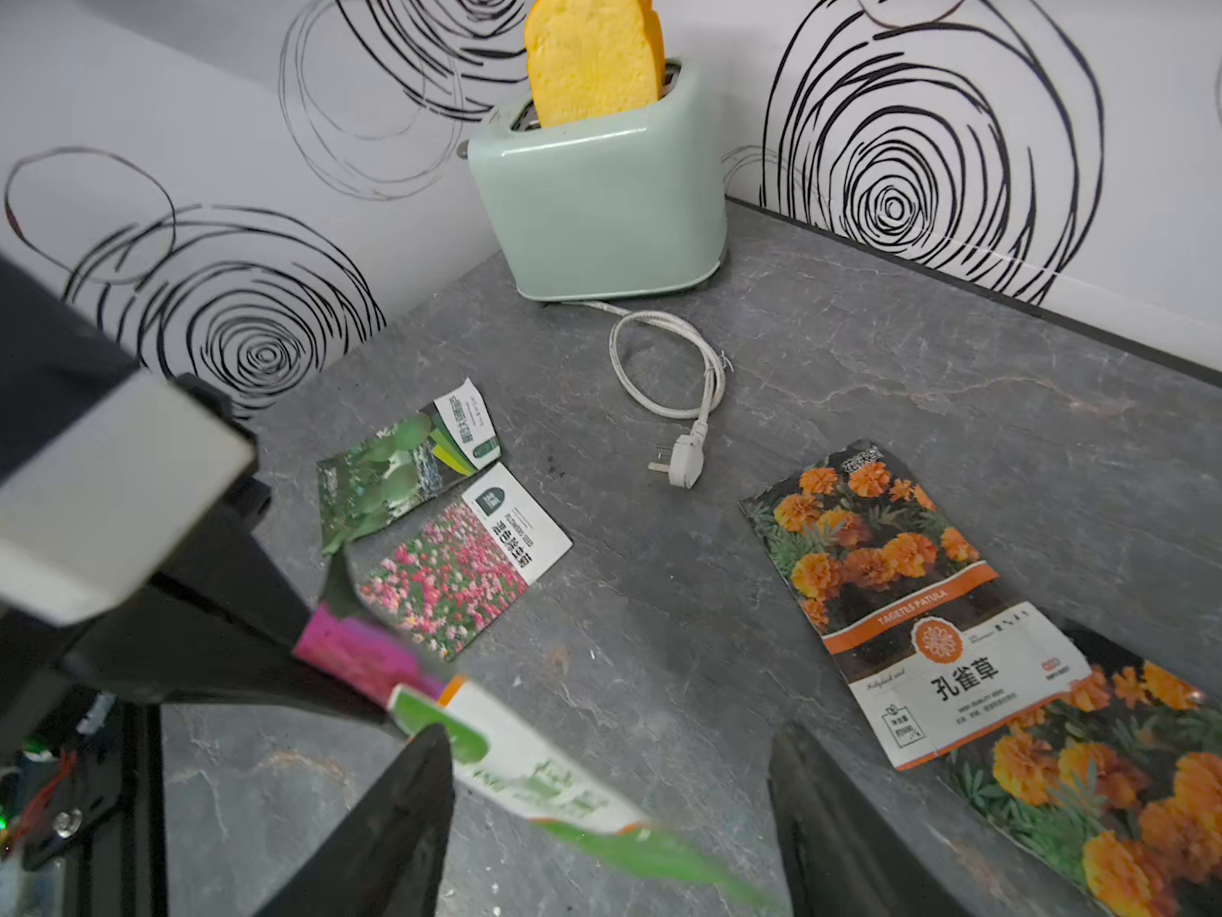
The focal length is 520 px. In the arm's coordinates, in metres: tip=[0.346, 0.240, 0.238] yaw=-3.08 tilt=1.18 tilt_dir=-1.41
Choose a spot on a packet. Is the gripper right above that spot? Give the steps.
Packet: at (439, 445)
Going straight down, the gripper lands at: (723, 858)
Gap right in the picture ~ -0.225 m
Gap up in the picture ~ 0.296 m
Picture right, in the arm's axes = (cos(yaw), sin(yaw)) = (cos(-3.08), sin(-3.08)) = (-0.998, -0.062)
Picture up, in the arm's axes = (-sin(yaw), cos(yaw)) = (0.062, -0.998)
Move = gap right * picture right + gap up * picture up = -0.225 * (-0.998, -0.062) + 0.296 * (0.062, -0.998) = (0.243, -0.281) m
Target = tip + move = (0.346, 0.240) + (0.243, -0.281) = (0.589, -0.041) m
Distance to move = sqrt(0.243**2 + (-0.281)**2) = 0.371 m
Lined up (within 0.02 m)? 0.371 >= 0.02, so no
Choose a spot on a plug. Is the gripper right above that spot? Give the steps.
Plug: at (687, 458)
Going straight down, the gripper lands at: (723, 858)
Gap right in the picture ~ 0.005 m (as if seen from straight overhead; perspective puts the point's pixel left of the landing spot)
Gap up in the picture ~ 0.217 m
Picture right, in the arm's axes = (cos(yaw), sin(yaw)) = (cos(-3.08), sin(-3.08)) = (-0.998, -0.062)
Picture up, in the arm's axes = (-sin(yaw), cos(yaw)) = (0.062, -0.998)
Move = gap right * picture right + gap up * picture up = 0.005 * (-0.998, -0.062) + 0.217 * (0.062, -0.998) = (0.008, -0.217) m
Target = tip + move = (0.346, 0.240) + (0.008, -0.217) = (0.354, 0.023) m
Distance to move = sqrt(0.008**2 + (-0.217)**2) = 0.217 m
Lined up (within 0.02 m)? 0.217 >= 0.02, so no
